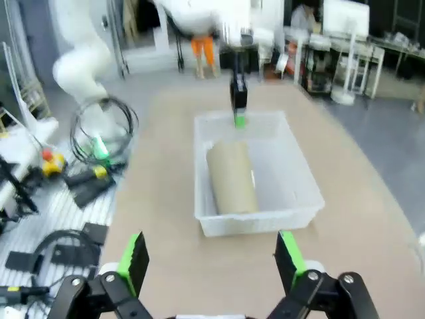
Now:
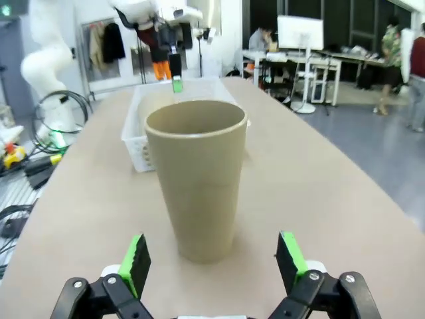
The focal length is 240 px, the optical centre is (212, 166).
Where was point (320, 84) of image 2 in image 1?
[361, 75]
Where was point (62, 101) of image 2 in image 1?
[102, 107]
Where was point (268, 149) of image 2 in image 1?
[329, 215]
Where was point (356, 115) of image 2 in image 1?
[394, 110]
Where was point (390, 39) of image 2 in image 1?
out of view
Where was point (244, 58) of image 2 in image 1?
[286, 38]
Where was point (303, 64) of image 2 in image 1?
[346, 54]
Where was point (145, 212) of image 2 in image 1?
[218, 292]
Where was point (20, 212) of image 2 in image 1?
[68, 238]
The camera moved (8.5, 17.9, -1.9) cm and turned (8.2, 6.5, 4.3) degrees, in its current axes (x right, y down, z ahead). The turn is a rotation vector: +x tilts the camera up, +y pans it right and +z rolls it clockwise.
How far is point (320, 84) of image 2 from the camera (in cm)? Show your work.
Match in image 1: (361, 75)
Lens distortion: too large to triangulate
Depth by eye ≈ 311.6 cm
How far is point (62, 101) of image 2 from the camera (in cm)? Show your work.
Match in image 1: (102, 107)
Lens distortion: too large to triangulate
Depth by eye ≈ 74.3 cm
